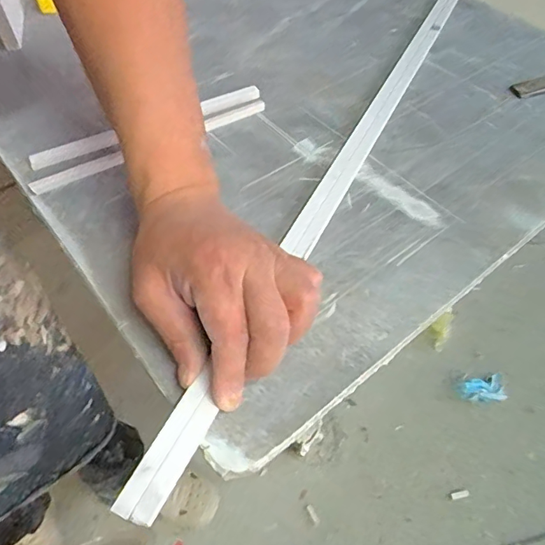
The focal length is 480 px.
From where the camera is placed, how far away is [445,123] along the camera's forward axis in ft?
1.492

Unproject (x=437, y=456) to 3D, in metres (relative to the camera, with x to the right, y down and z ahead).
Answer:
(0.350, 0.388, 1.023)

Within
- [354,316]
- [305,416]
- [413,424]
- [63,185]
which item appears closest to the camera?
[305,416]

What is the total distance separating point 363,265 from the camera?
13.99 inches

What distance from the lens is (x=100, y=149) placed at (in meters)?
0.420

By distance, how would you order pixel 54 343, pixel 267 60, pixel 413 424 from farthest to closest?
pixel 413 424, pixel 54 343, pixel 267 60

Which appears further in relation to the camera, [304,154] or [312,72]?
[312,72]

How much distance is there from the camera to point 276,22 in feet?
1.863

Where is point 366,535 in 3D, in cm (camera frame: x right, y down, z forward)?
(18.2, 50.8, 94.6)

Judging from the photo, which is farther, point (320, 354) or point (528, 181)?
point (528, 181)

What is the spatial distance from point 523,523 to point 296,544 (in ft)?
1.471

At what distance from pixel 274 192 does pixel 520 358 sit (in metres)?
1.009

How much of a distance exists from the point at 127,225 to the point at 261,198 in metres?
0.107

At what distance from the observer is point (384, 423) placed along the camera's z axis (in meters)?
1.077

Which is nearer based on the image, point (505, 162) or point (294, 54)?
point (505, 162)

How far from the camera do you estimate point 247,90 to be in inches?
18.62

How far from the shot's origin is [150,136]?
0.302 m

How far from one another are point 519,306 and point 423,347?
0.302 m

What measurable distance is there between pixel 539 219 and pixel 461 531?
80.5cm

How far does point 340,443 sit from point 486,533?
12.67 inches

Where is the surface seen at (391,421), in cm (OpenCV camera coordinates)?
(26.5, 33.0, 107.7)

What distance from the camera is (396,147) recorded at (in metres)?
0.432

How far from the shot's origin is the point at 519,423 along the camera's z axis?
1059 millimetres
